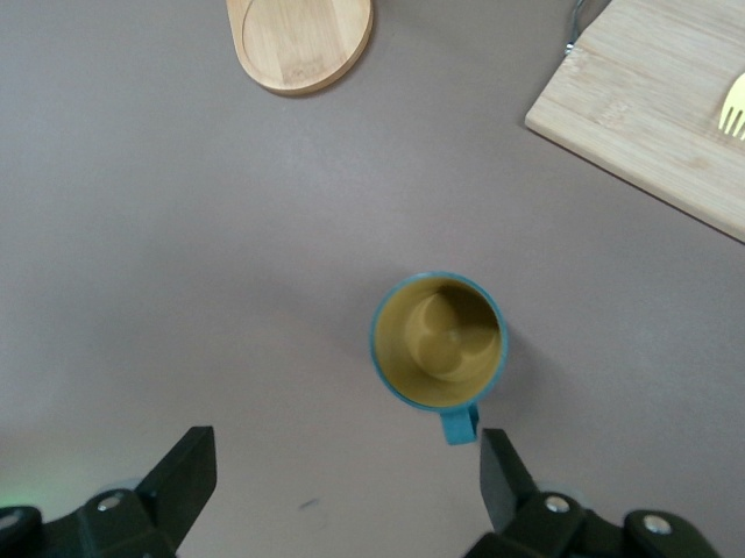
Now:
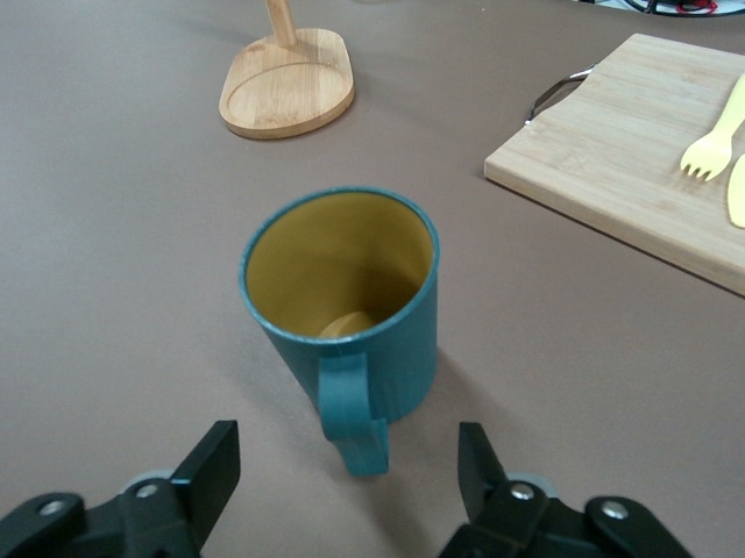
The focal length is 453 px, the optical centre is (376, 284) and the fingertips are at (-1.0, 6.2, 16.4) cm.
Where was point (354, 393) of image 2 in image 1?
[465, 432]
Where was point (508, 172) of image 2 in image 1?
[548, 130]
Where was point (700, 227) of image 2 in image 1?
[725, 187]
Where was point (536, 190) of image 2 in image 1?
[576, 149]
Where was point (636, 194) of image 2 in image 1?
[672, 151]
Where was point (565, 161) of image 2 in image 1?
[605, 110]
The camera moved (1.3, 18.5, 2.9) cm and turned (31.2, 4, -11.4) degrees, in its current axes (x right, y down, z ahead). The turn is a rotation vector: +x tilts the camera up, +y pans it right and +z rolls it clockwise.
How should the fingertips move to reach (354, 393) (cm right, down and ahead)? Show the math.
In image 1: (465, 432)
Lens distortion: small
Without the rotation = (465, 432) rotated by (-31.2, -4, 11.4) degrees = (388, 826)
Parallax in y = 826 − 393 = 433 px
Pixels from centre = 826 − 284 = 542 px
Depth = (focal length × move down − pixels from centre × move ahead) / parallax = (453 × 18.5 − 542 × 2.9) / 433 = (8380.5 − 1571.8) / 433 = 6808.7 / 433 = 15.7 cm
Right of the camera = (x − centre x) × depth / focal length = (354 − 376) × 15.7 / 453 = -0.8 cm
Down from the camera = (y − centre y) × depth / focal length = (393 − 284) × 15.7 / 453 = 3.8 cm
From the fingertips = (right, down, depth) − fingertips = (-0.8, 3.8, 15.7) − (-1.0, 6.2, 16.4) = (0.2, -2.4, -0.7) cm
Between the fingers? no
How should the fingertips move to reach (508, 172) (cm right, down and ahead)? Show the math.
In image 1: (548, 130)
Lens distortion: small
Without the rotation = (548, 130) rotated by (-31.2, -4, 11.4) degrees = (512, 416)
Parallax in y = 416 − 172 = 244 px
Pixels from centre = 416 − 284 = 132 px
Depth = (focal length × move down − pixels from centre × move ahead) / parallax = (453 × 18.5 − 132 × 2.9) / 244 = (8380.5 − 382.8) / 244 = 7997.7 / 244 = 32.8 cm
Right of the camera = (x − centre x) × depth / focal length = (508 − 376) × 32.8 / 453 = 9.6 cm
Down from the camera = (y − centre y) × depth / focal length = (172 − 284) × 32.8 / 453 = -8.1 cm
From the fingertips = (right, down, depth) − fingertips = (9.6, -8.1, 32.8) − (-1.0, 6.2, 16.4) = (10.6, -14.3, 16.4) cm
Between the fingers? no
